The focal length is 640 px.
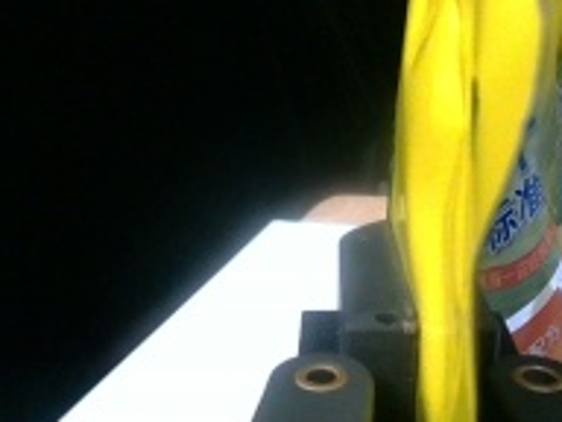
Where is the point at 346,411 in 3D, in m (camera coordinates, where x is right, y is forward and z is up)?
(0.007, 0.066, -0.021)

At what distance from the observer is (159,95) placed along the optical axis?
90.3 centimetres

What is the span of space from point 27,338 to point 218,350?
1.394 ft

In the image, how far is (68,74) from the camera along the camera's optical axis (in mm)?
836

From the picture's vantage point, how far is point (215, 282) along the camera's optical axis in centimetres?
59.4

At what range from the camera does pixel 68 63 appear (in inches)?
32.86

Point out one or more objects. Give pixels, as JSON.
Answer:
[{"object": "pouch", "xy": [472, 162]}]

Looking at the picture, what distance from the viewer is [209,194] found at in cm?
95.1

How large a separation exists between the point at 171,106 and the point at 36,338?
356 millimetres

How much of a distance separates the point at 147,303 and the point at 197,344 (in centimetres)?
39.7

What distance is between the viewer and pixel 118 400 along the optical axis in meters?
0.502

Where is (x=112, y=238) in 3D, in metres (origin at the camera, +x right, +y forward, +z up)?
(-0.223, 0.874, -0.039)

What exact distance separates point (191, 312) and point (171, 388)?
0.096 meters

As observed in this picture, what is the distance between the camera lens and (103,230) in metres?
0.868

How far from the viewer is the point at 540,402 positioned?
0.067m
